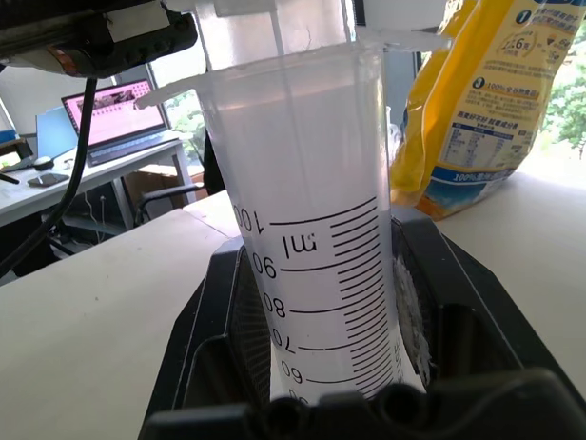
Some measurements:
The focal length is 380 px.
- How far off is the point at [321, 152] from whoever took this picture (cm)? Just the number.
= 6.6
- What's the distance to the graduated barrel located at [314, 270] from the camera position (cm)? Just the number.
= 7.2
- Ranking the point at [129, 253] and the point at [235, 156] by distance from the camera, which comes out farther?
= point at [129, 253]
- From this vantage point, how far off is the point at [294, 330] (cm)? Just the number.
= 8.0
